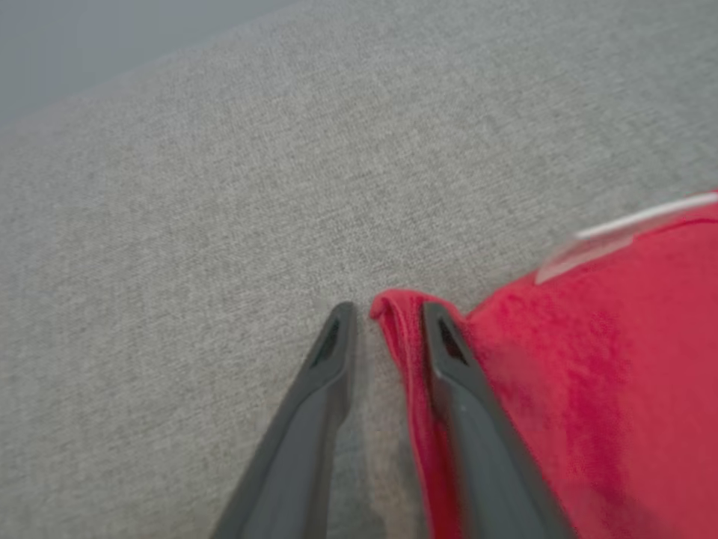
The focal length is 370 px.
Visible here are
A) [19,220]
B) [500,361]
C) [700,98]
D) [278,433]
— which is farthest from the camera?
[19,220]

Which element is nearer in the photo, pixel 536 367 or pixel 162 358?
pixel 536 367

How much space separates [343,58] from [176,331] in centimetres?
11.8

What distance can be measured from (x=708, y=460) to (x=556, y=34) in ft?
0.468

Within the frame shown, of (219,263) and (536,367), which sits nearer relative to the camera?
(536,367)

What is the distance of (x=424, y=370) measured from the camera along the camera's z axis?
0.085 m

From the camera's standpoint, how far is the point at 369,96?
13.5 centimetres

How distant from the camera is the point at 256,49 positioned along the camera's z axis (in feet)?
0.539

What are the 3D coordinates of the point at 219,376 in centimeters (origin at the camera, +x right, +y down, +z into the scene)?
(-3.8, 2.9, 10.5)

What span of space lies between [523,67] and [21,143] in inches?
8.56

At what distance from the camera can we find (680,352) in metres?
0.077

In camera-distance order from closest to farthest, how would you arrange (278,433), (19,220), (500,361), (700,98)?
(278,433), (500,361), (700,98), (19,220)

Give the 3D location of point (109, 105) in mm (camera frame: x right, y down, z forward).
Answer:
(-111, -73, 170)

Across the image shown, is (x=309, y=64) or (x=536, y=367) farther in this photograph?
(x=309, y=64)

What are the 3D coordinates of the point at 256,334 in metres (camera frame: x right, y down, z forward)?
(-0.029, 0.018, 0.107)

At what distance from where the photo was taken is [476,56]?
13.3 centimetres

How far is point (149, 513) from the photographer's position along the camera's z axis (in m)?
0.096

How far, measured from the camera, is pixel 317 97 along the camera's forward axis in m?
0.141

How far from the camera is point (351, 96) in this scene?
137 mm

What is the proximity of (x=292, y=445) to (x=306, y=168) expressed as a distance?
3.58 inches

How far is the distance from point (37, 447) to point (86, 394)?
0.062 ft

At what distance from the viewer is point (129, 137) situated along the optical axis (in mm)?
156

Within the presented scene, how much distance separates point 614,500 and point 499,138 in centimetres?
10.1
